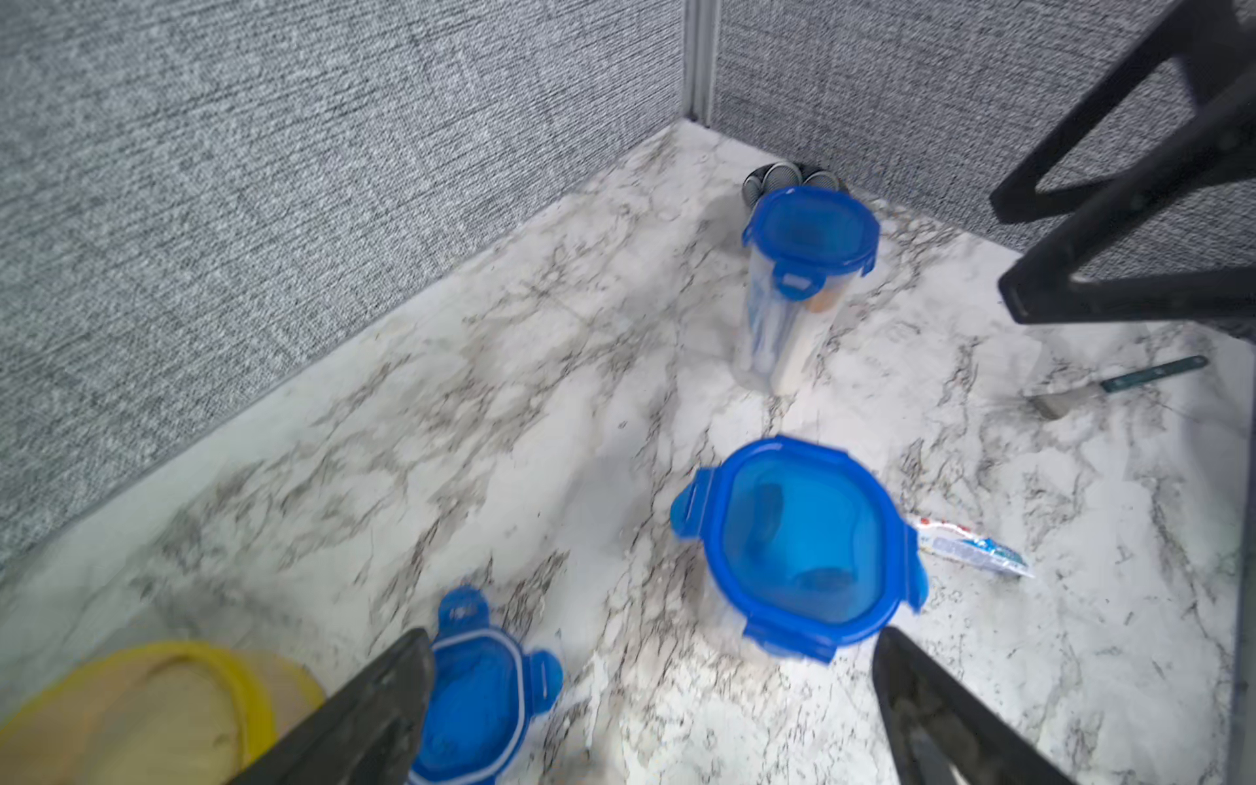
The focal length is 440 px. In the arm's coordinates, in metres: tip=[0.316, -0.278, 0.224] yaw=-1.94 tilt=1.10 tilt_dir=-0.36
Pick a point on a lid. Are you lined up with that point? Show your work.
Lid: pixel (813, 560)
Where the gripper would land if it went straight down: (644, 708)
Offset right in the image ≈ 0.070 m
Offset up in the image ≈ 0.041 m
Image right, in the arm's axes = (cos(yaw), sin(yaw)) = (cos(-1.94), sin(-1.94)) = (-0.361, -0.933)
Image up, in the arm's axes = (-sin(yaw), cos(yaw)) = (0.933, -0.361)
Move = offset right * image right + offset up * image up = 0.070 * (-0.361, -0.933) + 0.041 * (0.933, -0.361) = (0.013, -0.080) m
New position = tip + move = (0.316, -0.278) + (0.013, -0.080) = (0.329, -0.358) m
Length of the move = sqrt(0.013^2 + (-0.080)^2) = 0.081 m
Lined up (within 0.02 m)? 0.081 >= 0.02, so no
